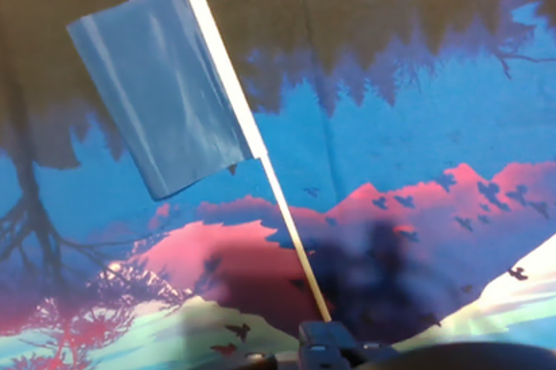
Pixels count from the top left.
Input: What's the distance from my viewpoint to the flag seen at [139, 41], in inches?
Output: 18.1
